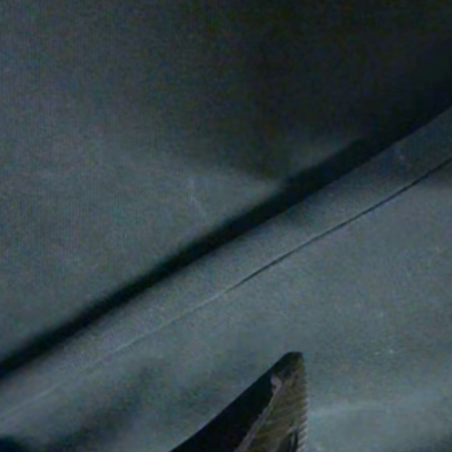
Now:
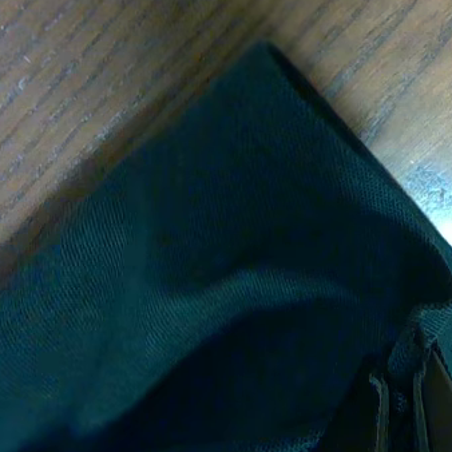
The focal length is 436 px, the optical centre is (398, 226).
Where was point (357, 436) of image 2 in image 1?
on the gripper
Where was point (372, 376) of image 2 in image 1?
on the gripper
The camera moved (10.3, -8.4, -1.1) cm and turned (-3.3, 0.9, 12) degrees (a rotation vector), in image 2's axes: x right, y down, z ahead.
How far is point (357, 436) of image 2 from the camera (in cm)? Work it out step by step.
Same point in image 1: it moves with the camera, so can't triangulate
Depth ≈ 6.1 cm
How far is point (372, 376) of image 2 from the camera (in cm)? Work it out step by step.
Same point in image 1: it moves with the camera, so can't triangulate
Depth ≈ 8.0 cm
